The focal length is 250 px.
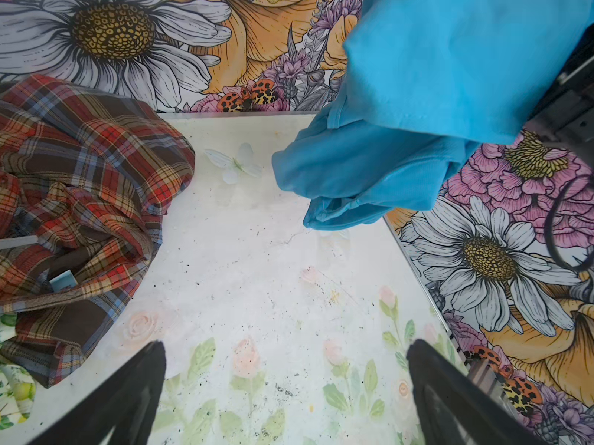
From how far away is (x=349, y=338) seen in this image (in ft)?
1.56

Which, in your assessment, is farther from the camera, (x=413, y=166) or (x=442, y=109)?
(x=413, y=166)

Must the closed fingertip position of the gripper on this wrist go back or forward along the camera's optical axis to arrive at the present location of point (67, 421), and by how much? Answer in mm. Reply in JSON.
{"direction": "back", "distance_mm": 33}

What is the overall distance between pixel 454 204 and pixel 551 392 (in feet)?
1.34

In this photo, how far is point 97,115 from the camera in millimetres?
356

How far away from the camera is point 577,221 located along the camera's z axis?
0.46 metres

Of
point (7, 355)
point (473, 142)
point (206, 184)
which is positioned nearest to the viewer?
point (473, 142)

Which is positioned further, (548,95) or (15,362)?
(15,362)

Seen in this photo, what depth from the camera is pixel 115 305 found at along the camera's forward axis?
302mm

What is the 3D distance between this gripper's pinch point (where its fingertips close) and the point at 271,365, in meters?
0.34

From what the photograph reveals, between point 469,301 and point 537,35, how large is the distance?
627 mm

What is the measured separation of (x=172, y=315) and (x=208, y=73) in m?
0.40

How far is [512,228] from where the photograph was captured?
1.753ft

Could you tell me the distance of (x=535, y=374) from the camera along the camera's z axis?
1.877 ft

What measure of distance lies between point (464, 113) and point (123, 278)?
13.66 inches

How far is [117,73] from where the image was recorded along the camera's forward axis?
1.255ft

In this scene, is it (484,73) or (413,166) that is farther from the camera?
(413,166)

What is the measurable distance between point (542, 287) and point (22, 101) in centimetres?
93.2

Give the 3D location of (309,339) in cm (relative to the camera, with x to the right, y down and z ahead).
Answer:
(2.0, 18.7, 43.6)

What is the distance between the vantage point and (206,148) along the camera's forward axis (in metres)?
0.48

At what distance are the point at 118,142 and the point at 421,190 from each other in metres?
0.40

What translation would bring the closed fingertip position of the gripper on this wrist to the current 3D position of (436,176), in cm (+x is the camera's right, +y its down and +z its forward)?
(11.2, -8.1, 10.2)

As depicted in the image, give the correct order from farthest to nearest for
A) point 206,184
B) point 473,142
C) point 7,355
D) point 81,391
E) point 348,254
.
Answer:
point 348,254 → point 206,184 → point 81,391 → point 7,355 → point 473,142

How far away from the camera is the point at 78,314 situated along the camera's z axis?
0.27 meters

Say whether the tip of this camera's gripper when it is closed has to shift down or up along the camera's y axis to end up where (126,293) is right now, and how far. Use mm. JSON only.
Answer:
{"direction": "down", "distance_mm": 37}

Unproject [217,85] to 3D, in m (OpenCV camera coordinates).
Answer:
(-0.161, -0.261, 0.493)

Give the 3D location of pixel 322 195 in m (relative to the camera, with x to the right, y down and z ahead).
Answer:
(0.024, -0.025, 0.246)
